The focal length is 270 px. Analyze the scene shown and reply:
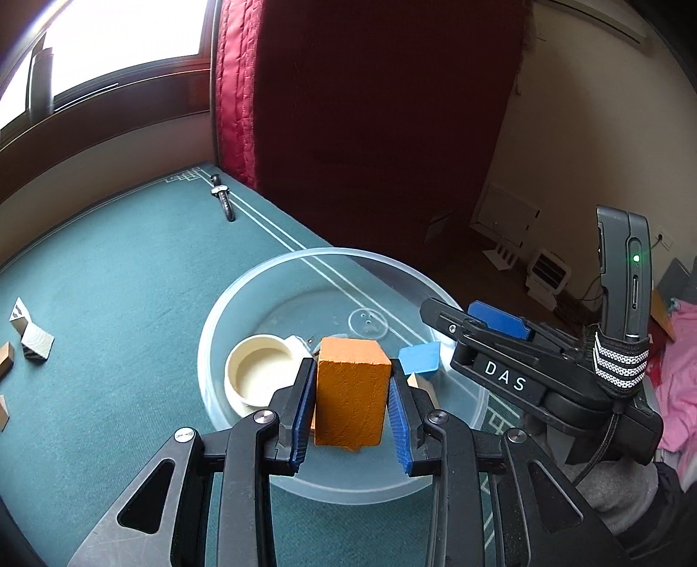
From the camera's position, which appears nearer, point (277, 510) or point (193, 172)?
point (277, 510)

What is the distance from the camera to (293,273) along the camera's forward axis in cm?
26.4

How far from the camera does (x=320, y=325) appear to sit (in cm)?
24.3

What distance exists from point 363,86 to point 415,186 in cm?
45.1

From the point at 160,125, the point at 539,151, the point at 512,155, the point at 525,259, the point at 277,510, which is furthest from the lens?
the point at 525,259

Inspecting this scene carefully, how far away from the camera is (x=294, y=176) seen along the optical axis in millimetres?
455

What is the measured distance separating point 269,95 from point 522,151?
1.781m

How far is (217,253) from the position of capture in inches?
11.44

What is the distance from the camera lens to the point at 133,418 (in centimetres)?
14.2

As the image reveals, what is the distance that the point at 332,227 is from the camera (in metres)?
0.621

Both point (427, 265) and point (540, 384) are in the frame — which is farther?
point (427, 265)

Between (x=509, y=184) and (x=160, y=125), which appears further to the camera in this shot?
(x=509, y=184)

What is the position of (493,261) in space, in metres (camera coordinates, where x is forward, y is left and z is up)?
(1.685, -1.019, 0.235)

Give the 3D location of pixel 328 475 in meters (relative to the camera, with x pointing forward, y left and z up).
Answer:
(0.151, 0.014, -0.122)

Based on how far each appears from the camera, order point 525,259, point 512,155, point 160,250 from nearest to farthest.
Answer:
point 160,250 < point 512,155 < point 525,259

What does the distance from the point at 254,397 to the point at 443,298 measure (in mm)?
188

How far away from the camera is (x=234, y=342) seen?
200 millimetres

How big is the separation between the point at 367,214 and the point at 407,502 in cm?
66.2

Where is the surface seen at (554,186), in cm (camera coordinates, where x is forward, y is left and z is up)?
(130.2, -138.1, 72.6)

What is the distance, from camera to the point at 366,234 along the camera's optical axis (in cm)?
74.8

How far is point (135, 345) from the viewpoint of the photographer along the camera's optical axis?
18.5cm

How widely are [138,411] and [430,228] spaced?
116.4cm

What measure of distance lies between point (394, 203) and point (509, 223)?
139.4 cm
